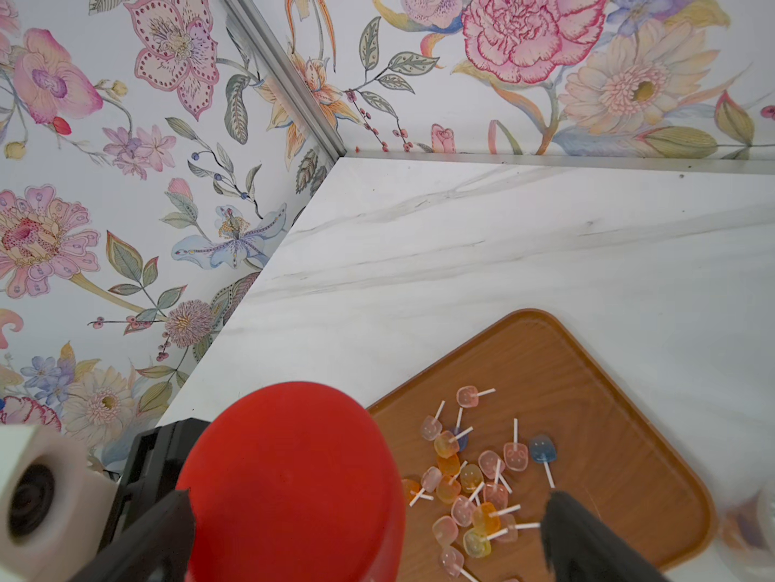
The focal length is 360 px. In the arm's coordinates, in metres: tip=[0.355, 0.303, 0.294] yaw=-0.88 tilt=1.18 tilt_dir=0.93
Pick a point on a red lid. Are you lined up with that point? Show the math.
Red lid: pixel (291, 482)
Where the gripper would land if it went straight down: (538, 581)
Error right in the image: about -0.019 m
Error up in the image: about 0.008 m
Image right, in the arm's axes = (cos(yaw), sin(yaw)) = (cos(-0.88), sin(-0.88)) = (0.637, -0.771)
Image up, in the arm's axes = (-sin(yaw), cos(yaw)) = (0.771, 0.637)
Move = error right * image right + error up * image up = -0.019 * (0.637, -0.771) + 0.008 * (0.771, 0.637) = (-0.006, 0.020) m
Target = tip + move = (0.355, 0.303) + (-0.006, 0.020) = (0.349, 0.323) m
Distance to move = sqrt((-0.006)^2 + 0.020^2) = 0.021 m
Lined up (within 0.02 m)? 0.021 >= 0.02, so no
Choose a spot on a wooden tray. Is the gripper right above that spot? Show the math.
Wooden tray: pixel (616, 466)
Where the gripper would land if it went straight down: (538, 581)
Error right in the image: about 0.078 m
Error up in the image: about 0.069 m
Image right, in the arm's axes = (cos(yaw), sin(yaw)) = (cos(-0.88), sin(-0.88)) = (0.637, -0.771)
Image up, in the arm's axes = (-sin(yaw), cos(yaw)) = (0.771, 0.637)
Move = error right * image right + error up * image up = 0.078 * (0.637, -0.771) + 0.069 * (0.771, 0.637) = (0.103, -0.016) m
Target = tip + move = (0.355, 0.303) + (0.103, -0.016) = (0.458, 0.287) m
Distance to move = sqrt(0.103^2 + (-0.016)^2) = 0.104 m
Lined up (within 0.02 m)? 0.104 >= 0.02, so no
